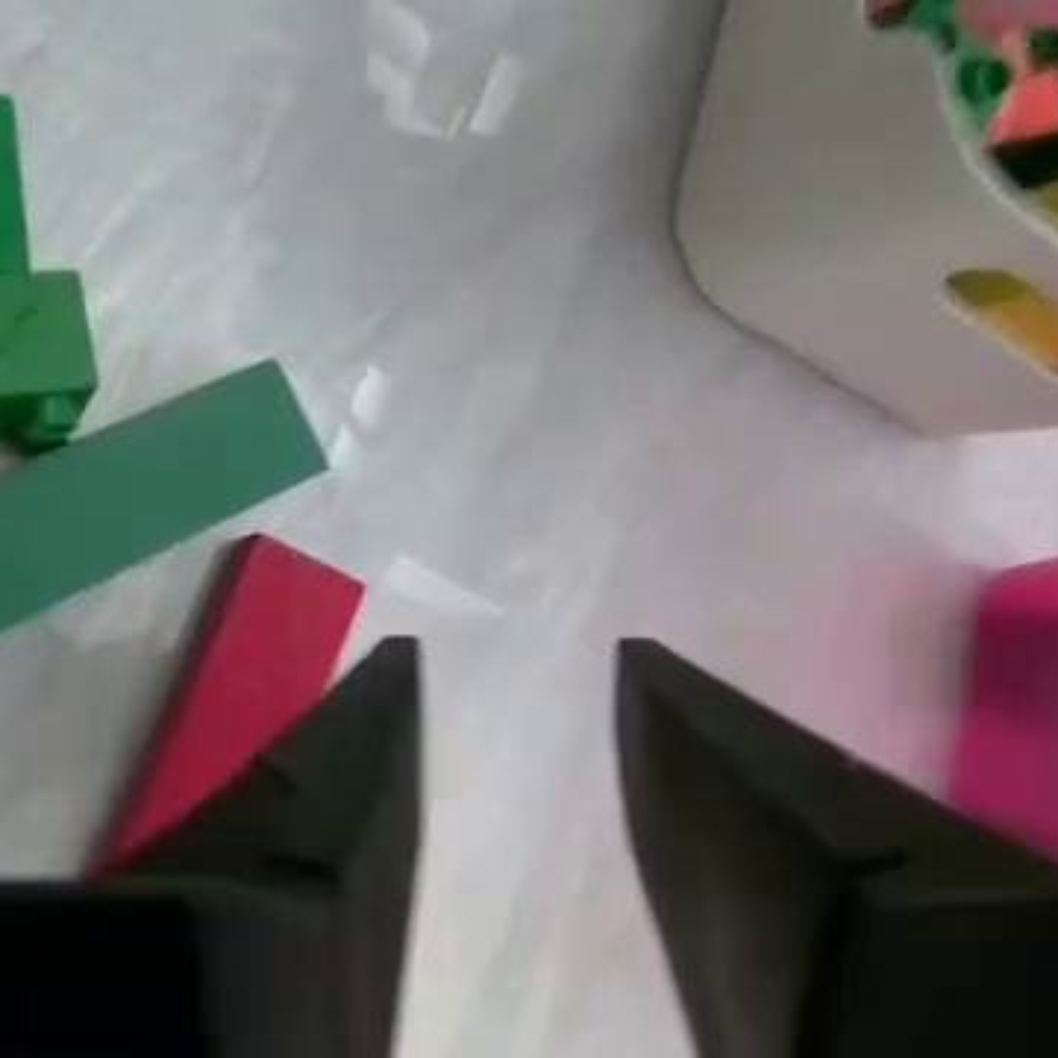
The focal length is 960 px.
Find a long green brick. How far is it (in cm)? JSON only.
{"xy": [57, 524], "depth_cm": 16.1}
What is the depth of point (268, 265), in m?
0.20
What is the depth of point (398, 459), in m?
0.21
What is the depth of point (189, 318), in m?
0.19
